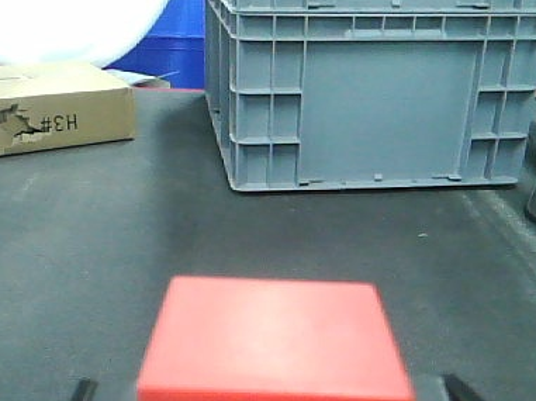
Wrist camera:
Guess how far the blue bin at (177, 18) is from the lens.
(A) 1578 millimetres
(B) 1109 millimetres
A
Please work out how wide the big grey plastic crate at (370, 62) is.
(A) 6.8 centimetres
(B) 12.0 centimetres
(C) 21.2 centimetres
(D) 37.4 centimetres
C
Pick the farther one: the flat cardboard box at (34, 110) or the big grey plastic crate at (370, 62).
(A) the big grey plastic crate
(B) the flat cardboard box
B
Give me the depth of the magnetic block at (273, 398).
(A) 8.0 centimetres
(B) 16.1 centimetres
A
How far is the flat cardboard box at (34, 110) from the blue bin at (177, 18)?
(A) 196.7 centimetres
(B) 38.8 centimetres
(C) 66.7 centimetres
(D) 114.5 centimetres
C
